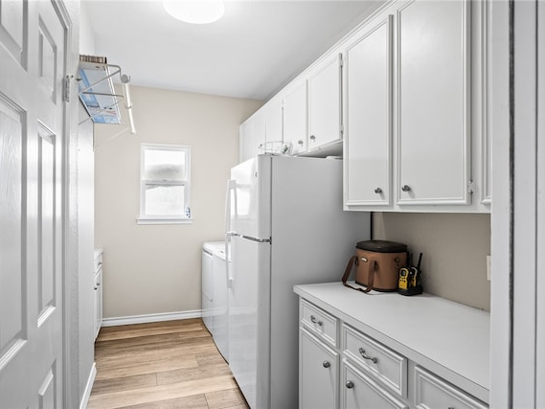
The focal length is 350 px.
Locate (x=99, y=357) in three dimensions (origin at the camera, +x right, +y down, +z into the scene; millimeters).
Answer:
(-1484, 1311, 2930)

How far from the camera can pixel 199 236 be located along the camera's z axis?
13.3 ft

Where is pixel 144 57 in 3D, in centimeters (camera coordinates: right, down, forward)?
(-116, -132, 310)

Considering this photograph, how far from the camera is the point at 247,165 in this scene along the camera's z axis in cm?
228

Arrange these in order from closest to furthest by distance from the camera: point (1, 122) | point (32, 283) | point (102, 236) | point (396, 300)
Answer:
point (1, 122)
point (32, 283)
point (396, 300)
point (102, 236)

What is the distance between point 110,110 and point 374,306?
1.95m

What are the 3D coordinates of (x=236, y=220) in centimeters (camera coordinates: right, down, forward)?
(-27, 12, 252)

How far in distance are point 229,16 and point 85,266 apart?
196cm

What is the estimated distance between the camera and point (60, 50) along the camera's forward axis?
1.14 m

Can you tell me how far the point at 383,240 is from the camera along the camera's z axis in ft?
7.10

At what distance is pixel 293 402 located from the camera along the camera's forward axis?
2.12 meters

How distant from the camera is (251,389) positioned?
7.01 feet

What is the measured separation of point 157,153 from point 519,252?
390 cm

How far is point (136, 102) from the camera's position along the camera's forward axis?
12.4ft

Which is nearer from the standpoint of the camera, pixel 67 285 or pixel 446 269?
pixel 67 285

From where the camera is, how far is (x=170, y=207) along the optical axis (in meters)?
3.99

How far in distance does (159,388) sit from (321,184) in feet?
6.07

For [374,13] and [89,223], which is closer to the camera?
[374,13]

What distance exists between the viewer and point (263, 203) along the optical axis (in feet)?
6.79

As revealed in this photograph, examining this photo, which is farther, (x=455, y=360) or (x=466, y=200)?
(x=466, y=200)

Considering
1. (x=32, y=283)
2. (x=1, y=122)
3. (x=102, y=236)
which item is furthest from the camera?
(x=102, y=236)

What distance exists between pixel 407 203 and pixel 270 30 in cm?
178

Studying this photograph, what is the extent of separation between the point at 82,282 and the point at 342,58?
2124mm
